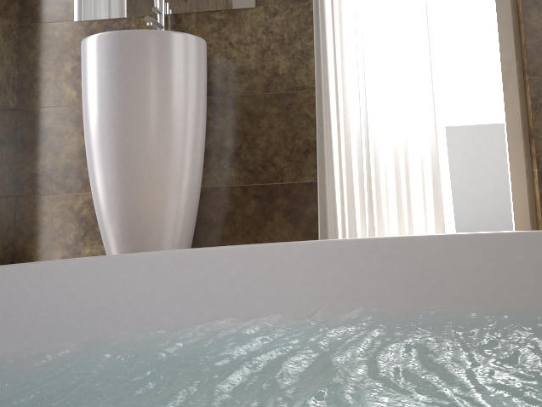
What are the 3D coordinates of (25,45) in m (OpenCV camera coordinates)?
(-1.02, -0.66, 3.09)

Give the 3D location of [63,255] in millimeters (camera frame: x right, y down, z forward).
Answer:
(-820, 196, 3064)

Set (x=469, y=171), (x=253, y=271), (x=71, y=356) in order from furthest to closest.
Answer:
(x=469, y=171)
(x=253, y=271)
(x=71, y=356)

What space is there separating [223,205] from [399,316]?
1651 mm

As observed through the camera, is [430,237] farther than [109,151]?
No

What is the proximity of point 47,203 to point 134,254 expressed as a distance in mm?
1833

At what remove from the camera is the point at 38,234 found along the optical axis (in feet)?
10.1

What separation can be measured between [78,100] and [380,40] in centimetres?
126

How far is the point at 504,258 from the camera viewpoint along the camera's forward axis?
4.60ft

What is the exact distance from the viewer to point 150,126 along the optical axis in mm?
2555

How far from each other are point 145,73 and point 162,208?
47 centimetres

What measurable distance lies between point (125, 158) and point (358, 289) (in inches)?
53.6

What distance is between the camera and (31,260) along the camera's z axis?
3091 millimetres

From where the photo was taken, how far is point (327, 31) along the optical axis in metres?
2.84

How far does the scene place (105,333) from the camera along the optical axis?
126 cm

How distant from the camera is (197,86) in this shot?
2666 mm

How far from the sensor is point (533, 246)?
1397 millimetres

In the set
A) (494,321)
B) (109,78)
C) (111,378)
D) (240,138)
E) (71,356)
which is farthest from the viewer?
(240,138)

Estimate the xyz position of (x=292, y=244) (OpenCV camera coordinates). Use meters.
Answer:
(0.04, 0.08, 1.46)

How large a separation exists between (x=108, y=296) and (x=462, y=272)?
64 cm

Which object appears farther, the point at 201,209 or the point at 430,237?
the point at 201,209

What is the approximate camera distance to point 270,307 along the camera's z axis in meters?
1.38

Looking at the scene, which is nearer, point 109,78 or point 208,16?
point 109,78
